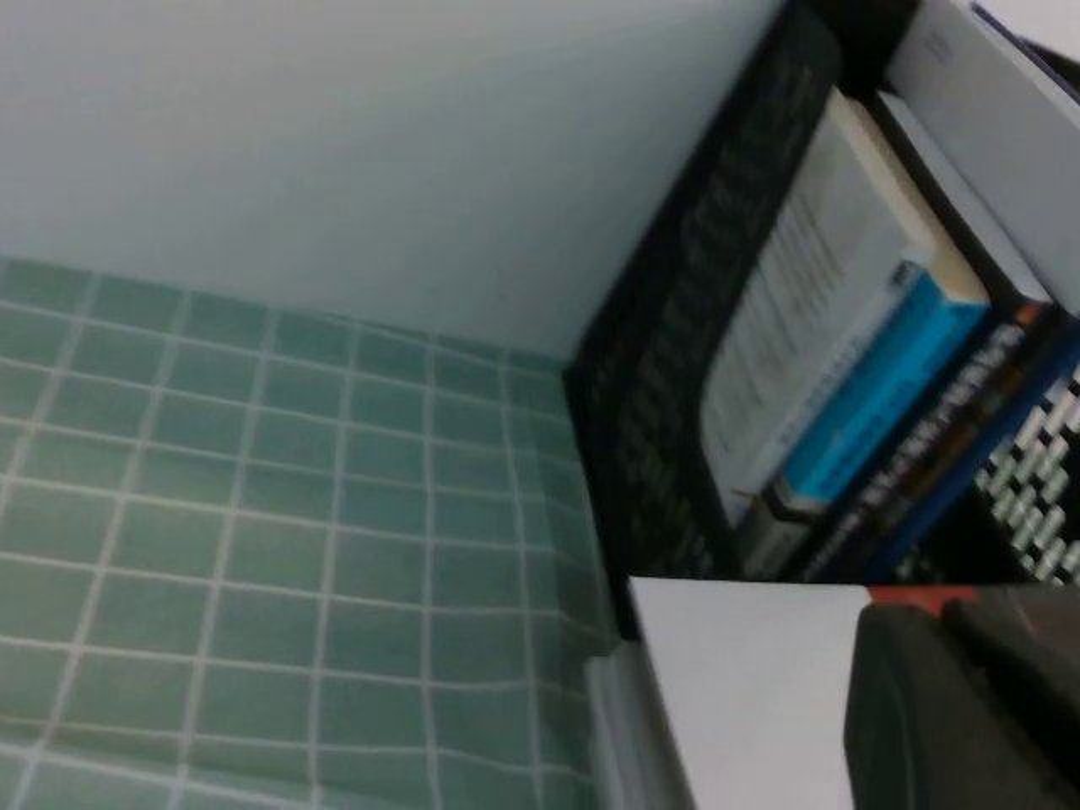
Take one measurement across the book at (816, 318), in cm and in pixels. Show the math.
Physical span ≈ 16.4 cm
Endpoints: (727, 518), (887, 162)
Span in the image = sqrt((887 - 727)^2 + (518 - 162)^2) = 390 px
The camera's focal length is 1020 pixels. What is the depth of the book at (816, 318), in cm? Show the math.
Depth = focal length * physical span / span in the image = 1020 * 16.4 / 390 = 42.9 cm
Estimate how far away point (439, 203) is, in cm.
58.9
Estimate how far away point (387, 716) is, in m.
0.43
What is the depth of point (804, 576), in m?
0.46
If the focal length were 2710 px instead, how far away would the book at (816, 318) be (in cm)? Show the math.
Depth = focal length * physical span / span in the image = 2710 * 16.4 / 390 = 114.0 cm
